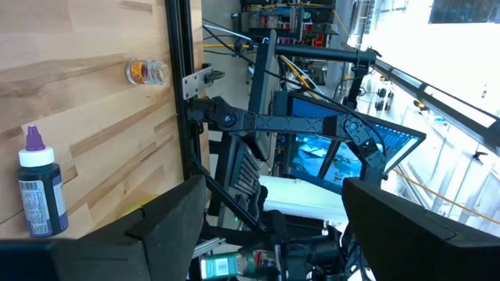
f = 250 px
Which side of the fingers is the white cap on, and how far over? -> Estimate: 22.8cm left.
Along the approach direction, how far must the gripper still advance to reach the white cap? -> The white cap is 13.8cm ahead.
